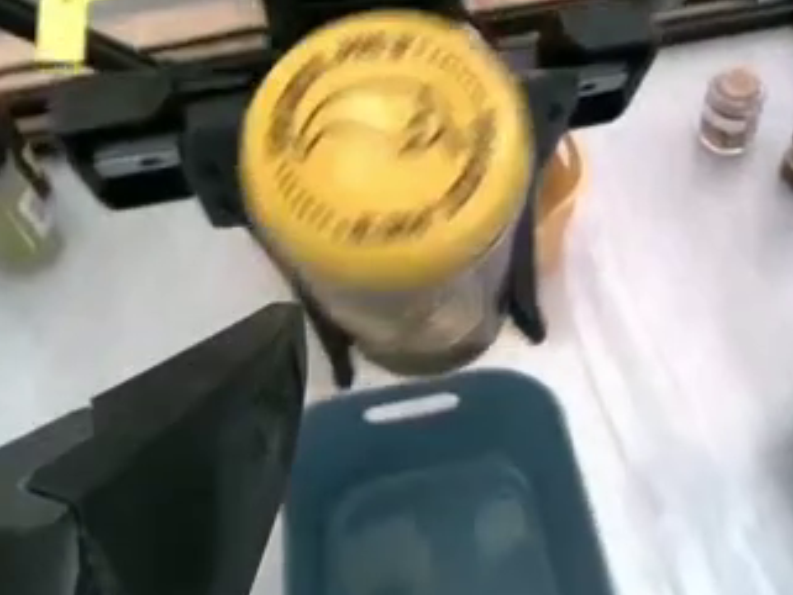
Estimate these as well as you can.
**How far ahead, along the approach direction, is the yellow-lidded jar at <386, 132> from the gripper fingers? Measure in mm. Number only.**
37

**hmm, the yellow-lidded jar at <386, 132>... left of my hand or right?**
left

